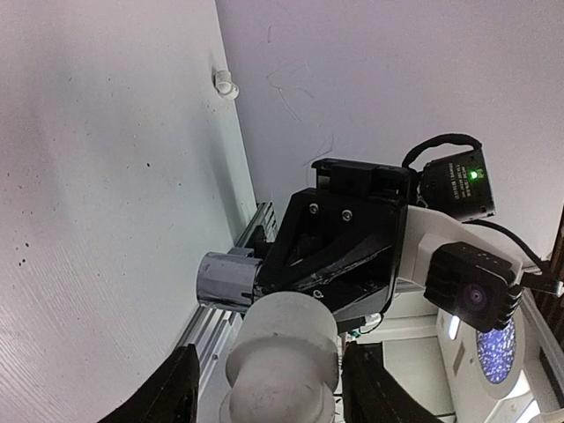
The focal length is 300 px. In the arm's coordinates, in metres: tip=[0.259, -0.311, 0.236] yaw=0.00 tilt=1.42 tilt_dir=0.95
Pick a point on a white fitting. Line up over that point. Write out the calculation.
White fitting: at (283, 366)
Where the gripper would land: (275, 358)
Error right in the picture ≈ -0.019 m (as if seen from straight overhead; perspective puts the point's pixel right of the landing spot)
Error up in the picture ≈ -0.002 m
Picture right, in the arm's axes = (cos(yaw), sin(yaw)) = (cos(0.00), sin(0.00)) = (1.000, 0.000)
Picture up, in the arm's axes = (-sin(yaw), cos(yaw)) = (0.000, 1.000)
Move = error right · picture right + error up · picture up = -0.019 · (1.000, 0.000) + (-0.002) · (0.000, 1.000) = (-0.019, -0.002) m
Target = tip + move = (0.259, -0.311) + (-0.019, -0.002) = (0.240, -0.313) m
Length of the move = √((-0.019)² + (-0.002)²) = 0.019 m
Lined up before the move (within 0.02 m)? 0.019 < 0.02, so yes
